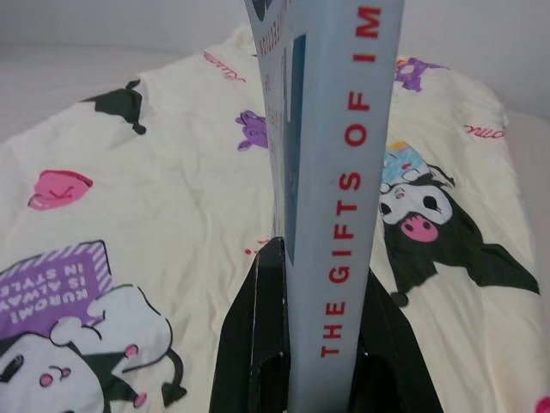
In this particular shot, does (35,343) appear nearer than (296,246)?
No

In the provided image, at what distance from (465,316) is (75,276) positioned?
34.6cm

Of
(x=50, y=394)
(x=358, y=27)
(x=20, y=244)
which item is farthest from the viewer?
(x=20, y=244)

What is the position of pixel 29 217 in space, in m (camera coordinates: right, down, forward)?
(-0.250, 0.015, 0.358)

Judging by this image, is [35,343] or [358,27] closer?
[358,27]

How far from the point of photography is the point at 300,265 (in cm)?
6.0

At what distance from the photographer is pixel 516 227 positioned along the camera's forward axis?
0.408m

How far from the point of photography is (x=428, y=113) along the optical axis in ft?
1.909

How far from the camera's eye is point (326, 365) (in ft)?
0.207

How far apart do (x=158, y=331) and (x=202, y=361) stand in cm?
4.5

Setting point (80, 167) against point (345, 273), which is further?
point (80, 167)

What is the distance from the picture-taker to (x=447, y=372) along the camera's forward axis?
0.854 ft

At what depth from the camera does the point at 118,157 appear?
1.447 ft

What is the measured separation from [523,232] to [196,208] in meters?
0.376

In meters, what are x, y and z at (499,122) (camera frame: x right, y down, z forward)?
(0.374, -0.132, 0.581)

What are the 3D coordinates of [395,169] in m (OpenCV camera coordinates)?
(0.162, -0.044, 0.467)

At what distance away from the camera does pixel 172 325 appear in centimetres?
29.7

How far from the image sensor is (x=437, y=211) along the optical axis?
16.17 inches

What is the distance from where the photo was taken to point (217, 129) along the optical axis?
1.701 ft

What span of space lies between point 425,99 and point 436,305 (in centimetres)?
42.4

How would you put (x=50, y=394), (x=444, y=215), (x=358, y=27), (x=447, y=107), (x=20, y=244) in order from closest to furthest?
(x=358, y=27), (x=50, y=394), (x=20, y=244), (x=444, y=215), (x=447, y=107)

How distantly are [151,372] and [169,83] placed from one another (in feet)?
1.549

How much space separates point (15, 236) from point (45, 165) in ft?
0.364
